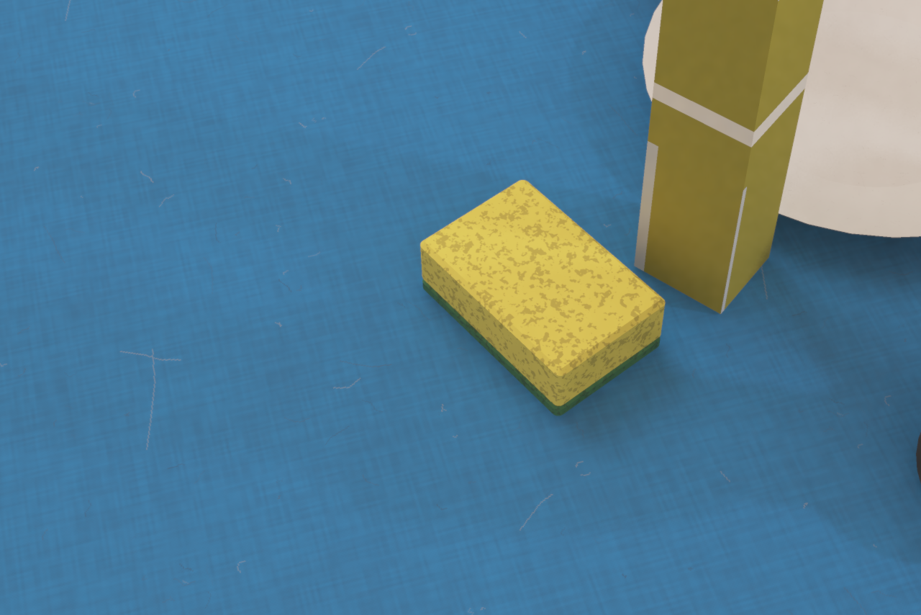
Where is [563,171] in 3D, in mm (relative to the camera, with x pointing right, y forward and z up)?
(47, 701, 61)

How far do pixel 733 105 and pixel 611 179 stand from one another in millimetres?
140

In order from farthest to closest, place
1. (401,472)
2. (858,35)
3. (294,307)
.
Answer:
(858,35)
(294,307)
(401,472)

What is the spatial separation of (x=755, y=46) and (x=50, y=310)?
31.4 cm

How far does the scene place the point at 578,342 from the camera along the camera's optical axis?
604 millimetres

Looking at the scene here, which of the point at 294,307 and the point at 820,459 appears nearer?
the point at 820,459

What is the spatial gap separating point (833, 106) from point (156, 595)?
14.79 inches

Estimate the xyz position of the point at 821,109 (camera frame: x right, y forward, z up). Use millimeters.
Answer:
(166, 717, 91)

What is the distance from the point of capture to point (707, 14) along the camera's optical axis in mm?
540

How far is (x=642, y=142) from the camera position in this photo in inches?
28.01

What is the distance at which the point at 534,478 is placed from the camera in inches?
23.69

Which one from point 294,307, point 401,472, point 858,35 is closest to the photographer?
point 401,472

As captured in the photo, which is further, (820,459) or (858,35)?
(858,35)

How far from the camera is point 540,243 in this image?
25.03 inches

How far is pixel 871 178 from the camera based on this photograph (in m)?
0.690

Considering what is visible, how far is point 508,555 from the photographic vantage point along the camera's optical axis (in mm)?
581

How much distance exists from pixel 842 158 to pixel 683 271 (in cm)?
10.8

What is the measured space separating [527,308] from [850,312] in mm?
140

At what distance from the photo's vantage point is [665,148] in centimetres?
60.2

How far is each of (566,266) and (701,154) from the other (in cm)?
7.4

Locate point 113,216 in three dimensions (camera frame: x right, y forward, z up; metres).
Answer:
(-0.154, 0.690, 0.040)

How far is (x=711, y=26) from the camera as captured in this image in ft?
1.781
